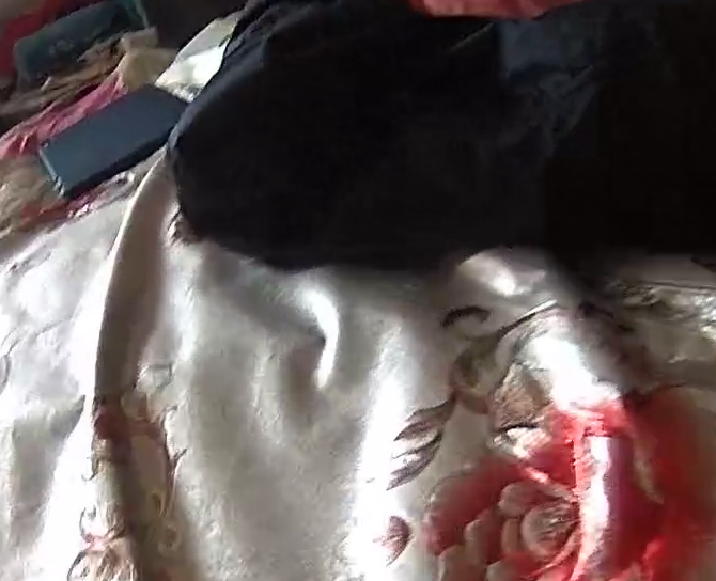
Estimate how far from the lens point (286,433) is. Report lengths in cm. around 28 cm
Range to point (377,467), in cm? around 25 cm
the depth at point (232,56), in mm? around 366 mm
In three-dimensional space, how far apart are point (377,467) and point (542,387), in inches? around 2 in
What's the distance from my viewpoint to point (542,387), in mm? around 252 mm
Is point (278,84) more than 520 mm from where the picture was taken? no
